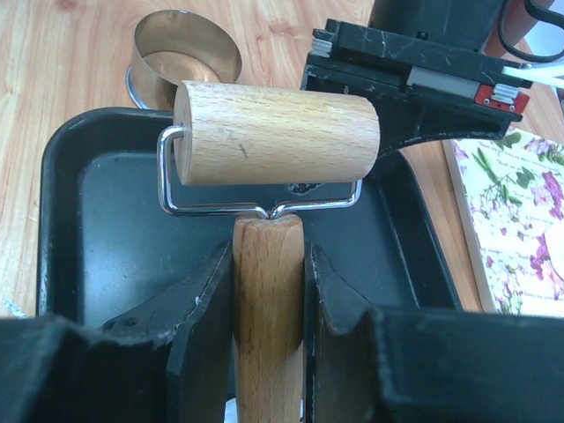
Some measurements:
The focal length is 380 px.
In this picture, how far from the camera is the surface at <401, 85>? (Unit: centimeters) Leave out the unit.
=> 17.4
What's the straight distance from the surface at <19, 52> over to the surface at <550, 156>? (Unit: centimeters) Leave out the unit.
=> 50.9
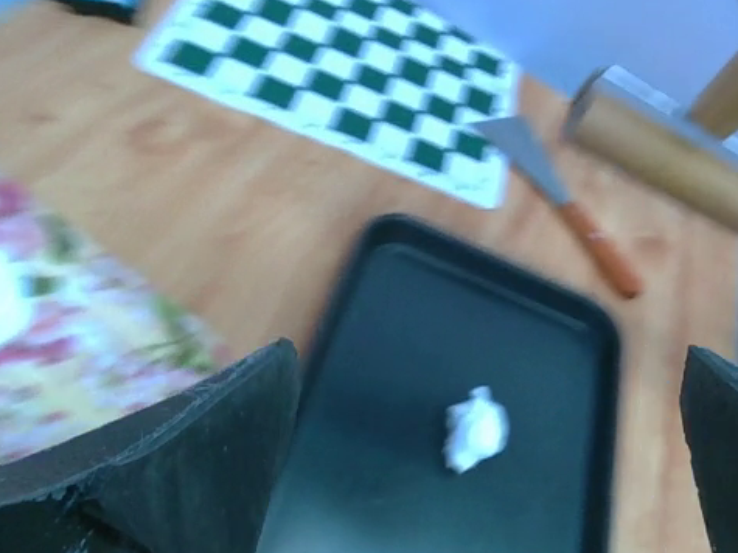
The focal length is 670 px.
In this picture, how far from the camera is the surface at <546, 78>? (Unit: centimeters) Leave out the unit.
=> 82.8
What's the straight distance from the surface at <294, 302> over to the surface at <727, 403>? (Unit: centimeters) Leave out the unit.
=> 41.6
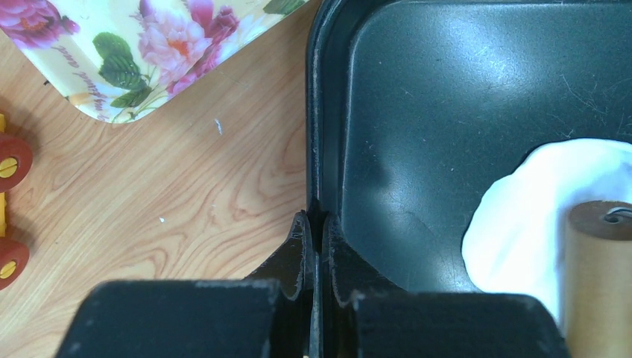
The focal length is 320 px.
In this picture, how far from the camera is the surface at <577, 190>? (Unit: centimeters) Leave out the unit.
=> 14.6
What's the straight distance from the surface at <525, 61> over to the surface at <225, 212>? (Unit: centimeters) Leave out the unit.
=> 15.2
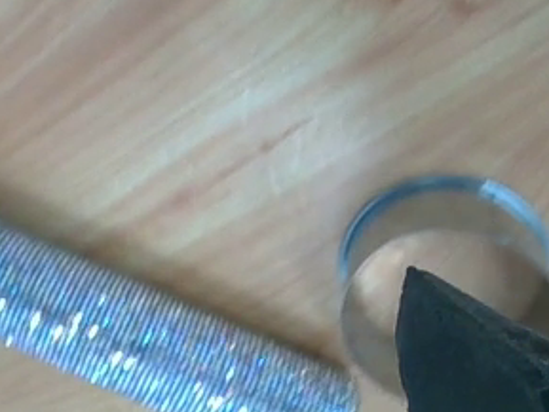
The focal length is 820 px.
In this picture, how far from the camera is the surface at <253, 175>? (Unit: centimeters) Leave out the unit.
=> 28.8
What's the straight distance from the surface at <206, 112> over to the surface at <253, 175>? (Unit: centimeters) Leave out the unit.
=> 2.8
